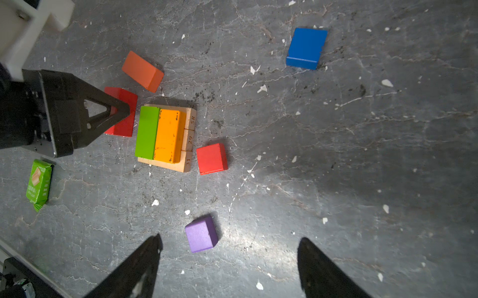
**Question:** To line up with the gripper, should the orange bar located at (168,135) travel right or left across the picture?
**Answer:** right

**Question:** The blue cube located at (306,47) is where the red cube located at (211,158) has to end up. Which way does it move, left or right?
**Answer:** right

**Question:** Quick question: the purple cube located at (201,233) or the green bar located at (147,131), which is closer to the gripper's fingertips?
**Answer:** purple cube

